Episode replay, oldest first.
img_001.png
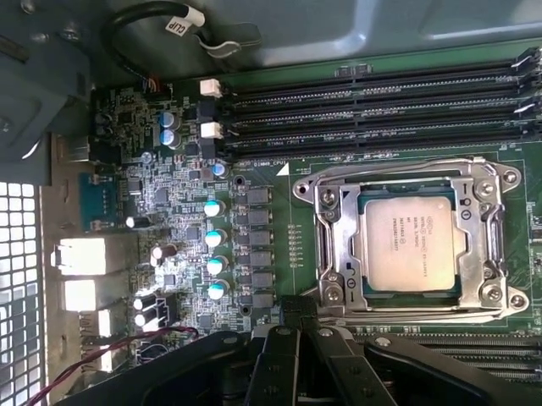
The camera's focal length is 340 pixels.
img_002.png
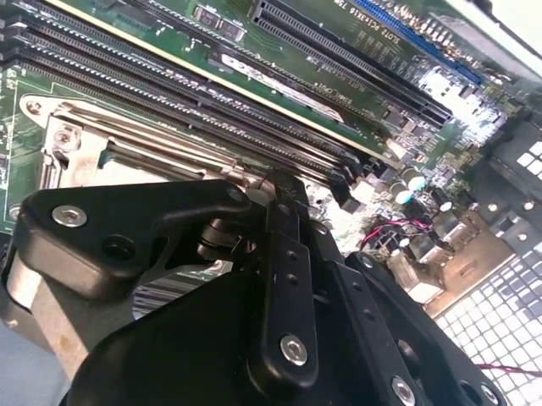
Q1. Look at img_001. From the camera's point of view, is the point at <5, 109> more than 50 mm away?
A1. yes

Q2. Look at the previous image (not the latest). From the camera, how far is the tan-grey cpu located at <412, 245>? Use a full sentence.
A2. The estimated depth of the tan-grey cpu located at <412, 245> from the camera is 149 mm.

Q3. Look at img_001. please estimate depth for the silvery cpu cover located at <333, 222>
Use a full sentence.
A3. Seen from the camera, the silvery cpu cover located at <333, 222> lies at a depth of 157 mm.

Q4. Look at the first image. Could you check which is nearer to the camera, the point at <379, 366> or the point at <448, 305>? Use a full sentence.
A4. The nearer to the camera, of the point at <379, 366> and the point at <448, 305>, is the point at <379, 366>.

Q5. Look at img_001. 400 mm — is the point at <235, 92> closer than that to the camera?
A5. yes

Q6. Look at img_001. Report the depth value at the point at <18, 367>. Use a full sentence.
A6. The camera sees the point at <18, 367> at a depth of 137 mm.

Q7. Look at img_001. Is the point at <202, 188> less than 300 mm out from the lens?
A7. yes

